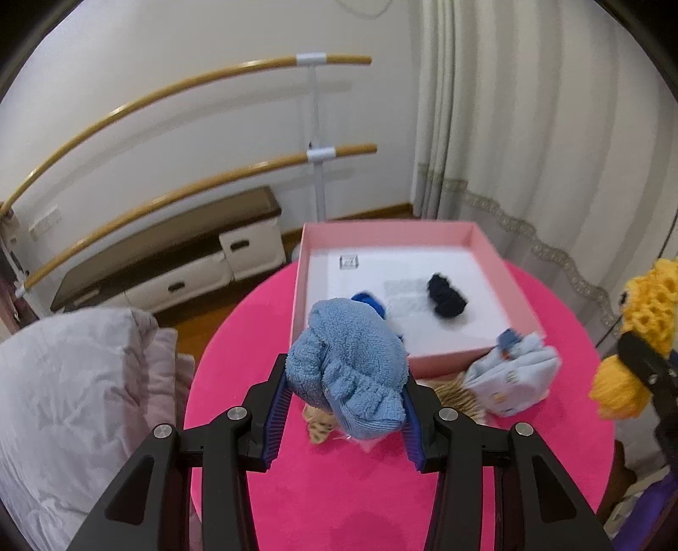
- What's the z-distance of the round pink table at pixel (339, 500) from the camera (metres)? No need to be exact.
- around 0.16m
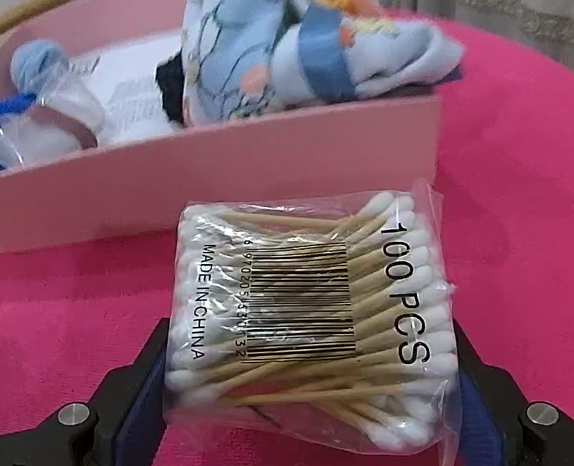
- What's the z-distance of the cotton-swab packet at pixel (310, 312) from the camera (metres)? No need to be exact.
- around 0.11m
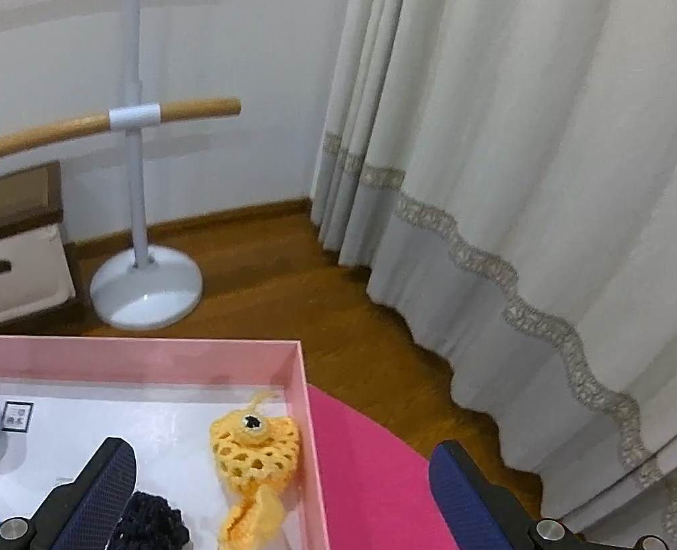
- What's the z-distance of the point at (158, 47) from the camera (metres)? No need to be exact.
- around 1.06m
